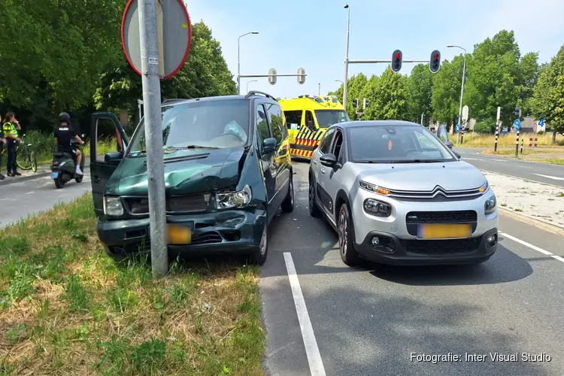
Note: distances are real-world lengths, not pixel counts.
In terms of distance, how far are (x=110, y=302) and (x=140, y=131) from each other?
2.59 meters

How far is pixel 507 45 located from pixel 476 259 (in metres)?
63.3

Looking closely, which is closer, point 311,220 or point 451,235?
point 451,235

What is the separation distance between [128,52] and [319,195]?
3.94 meters

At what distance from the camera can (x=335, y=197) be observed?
18.1 feet

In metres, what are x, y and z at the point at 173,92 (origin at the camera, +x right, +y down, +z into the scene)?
(-8.66, -7.64, 31.88)

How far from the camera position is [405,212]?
412cm

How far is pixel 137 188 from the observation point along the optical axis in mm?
4297

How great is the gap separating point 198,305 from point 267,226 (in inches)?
59.7

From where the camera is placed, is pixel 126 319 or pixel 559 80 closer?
pixel 126 319

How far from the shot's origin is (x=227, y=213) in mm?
4324

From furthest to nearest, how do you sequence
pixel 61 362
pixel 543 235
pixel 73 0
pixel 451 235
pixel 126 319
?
pixel 73 0 > pixel 543 235 > pixel 451 235 > pixel 126 319 > pixel 61 362

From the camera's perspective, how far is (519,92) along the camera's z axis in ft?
179

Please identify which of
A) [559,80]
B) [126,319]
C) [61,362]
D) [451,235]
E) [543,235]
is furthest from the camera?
[559,80]

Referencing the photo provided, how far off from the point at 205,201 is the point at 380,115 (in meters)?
67.8

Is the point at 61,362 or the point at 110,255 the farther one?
the point at 110,255

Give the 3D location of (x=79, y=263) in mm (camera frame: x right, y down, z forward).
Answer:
(-2444, 911, 4824)

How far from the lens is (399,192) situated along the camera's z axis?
4.25 metres

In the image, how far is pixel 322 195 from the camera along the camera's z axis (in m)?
6.55

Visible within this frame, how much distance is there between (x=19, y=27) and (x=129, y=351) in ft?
39.0

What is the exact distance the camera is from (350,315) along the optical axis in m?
3.71

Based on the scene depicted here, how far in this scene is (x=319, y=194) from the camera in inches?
274

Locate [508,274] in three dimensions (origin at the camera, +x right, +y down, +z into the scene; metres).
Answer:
(2.64, 1.00, 4.66)
